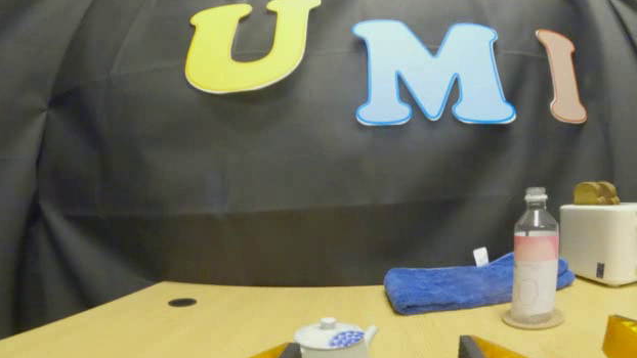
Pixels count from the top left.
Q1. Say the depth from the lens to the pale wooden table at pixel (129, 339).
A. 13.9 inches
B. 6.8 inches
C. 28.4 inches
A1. A. 13.9 inches

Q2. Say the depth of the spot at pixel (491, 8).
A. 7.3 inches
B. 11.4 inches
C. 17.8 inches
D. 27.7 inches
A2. D. 27.7 inches

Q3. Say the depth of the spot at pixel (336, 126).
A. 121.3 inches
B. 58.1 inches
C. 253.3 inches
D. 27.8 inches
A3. D. 27.8 inches

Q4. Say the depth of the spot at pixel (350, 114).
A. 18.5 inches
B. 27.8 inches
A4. B. 27.8 inches

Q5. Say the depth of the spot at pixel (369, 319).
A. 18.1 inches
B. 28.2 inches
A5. A. 18.1 inches

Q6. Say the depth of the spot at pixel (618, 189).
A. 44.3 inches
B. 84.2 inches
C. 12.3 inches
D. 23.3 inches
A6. D. 23.3 inches

